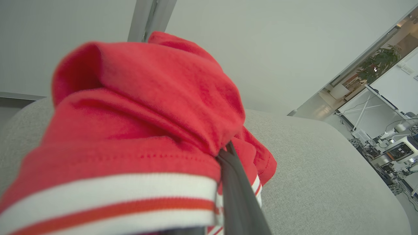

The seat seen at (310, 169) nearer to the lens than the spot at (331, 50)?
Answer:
Yep.
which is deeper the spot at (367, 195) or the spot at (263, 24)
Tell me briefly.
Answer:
The spot at (263, 24).
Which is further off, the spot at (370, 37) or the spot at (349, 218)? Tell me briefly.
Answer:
The spot at (370, 37), by depth.
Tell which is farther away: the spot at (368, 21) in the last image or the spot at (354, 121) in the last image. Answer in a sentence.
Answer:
The spot at (354, 121) in the last image is further.
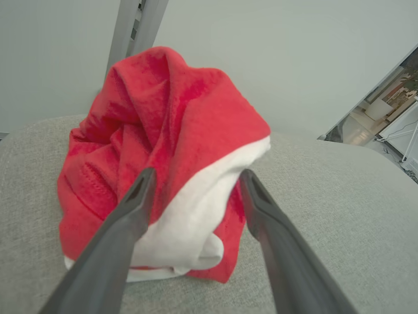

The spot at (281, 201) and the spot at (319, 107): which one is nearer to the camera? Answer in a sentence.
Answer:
The spot at (281, 201) is the nearer one.
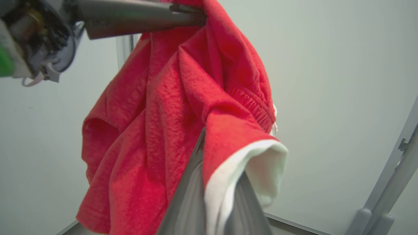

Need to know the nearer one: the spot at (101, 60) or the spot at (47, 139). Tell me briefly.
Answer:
Going with the spot at (47, 139).
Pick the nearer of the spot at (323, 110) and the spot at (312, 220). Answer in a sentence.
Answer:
The spot at (323, 110) is nearer the lens.
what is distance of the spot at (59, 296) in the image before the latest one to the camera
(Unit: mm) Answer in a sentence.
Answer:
I'd say 49 mm.
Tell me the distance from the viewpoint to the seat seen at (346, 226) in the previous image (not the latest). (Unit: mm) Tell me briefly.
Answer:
Close to 274 mm.
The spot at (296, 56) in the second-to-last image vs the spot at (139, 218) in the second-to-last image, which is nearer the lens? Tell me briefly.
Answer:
The spot at (139, 218) in the second-to-last image, I think.
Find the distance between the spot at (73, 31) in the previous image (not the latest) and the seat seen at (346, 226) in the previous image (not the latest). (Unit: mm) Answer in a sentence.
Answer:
I'd say 529 mm.
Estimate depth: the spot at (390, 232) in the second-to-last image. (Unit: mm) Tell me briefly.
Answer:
Approximately 322 mm.
